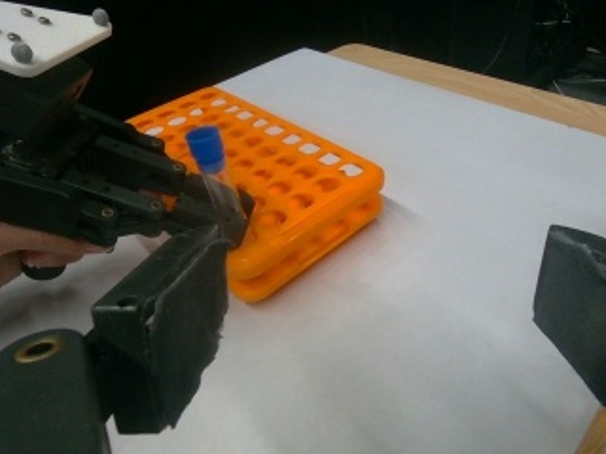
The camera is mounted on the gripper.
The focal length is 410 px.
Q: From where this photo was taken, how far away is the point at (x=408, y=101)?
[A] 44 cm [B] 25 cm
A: [A]
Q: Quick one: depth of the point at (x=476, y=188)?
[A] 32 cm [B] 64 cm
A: [A]
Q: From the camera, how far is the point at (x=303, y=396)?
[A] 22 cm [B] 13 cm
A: [A]
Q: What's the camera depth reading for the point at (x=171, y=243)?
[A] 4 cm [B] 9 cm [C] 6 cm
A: [B]
